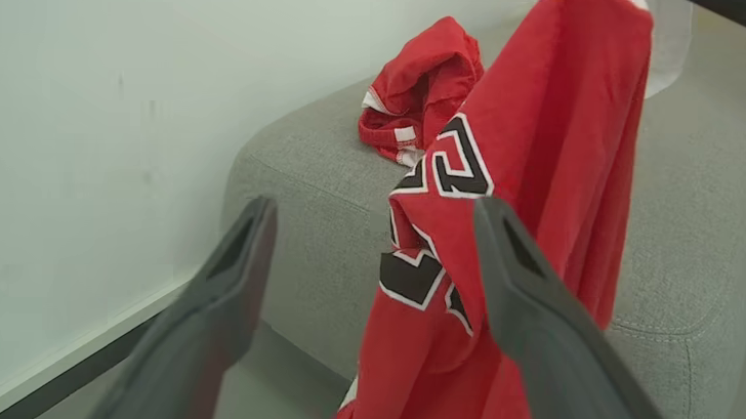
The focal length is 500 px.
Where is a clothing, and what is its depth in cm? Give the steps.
Pixel: (422, 85)
Endpoints: (374, 148), (464, 33)
Size in the image = sqrt((464 - 374)**2 + (148 - 33)**2) = 146 px
Real size ~ 14.5 cm
Depth = focal length * real size / size in the image = 500 * 14.5 / 146 = 49.7 cm
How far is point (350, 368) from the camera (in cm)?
54.0
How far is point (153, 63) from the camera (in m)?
0.60
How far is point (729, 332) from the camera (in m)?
0.40
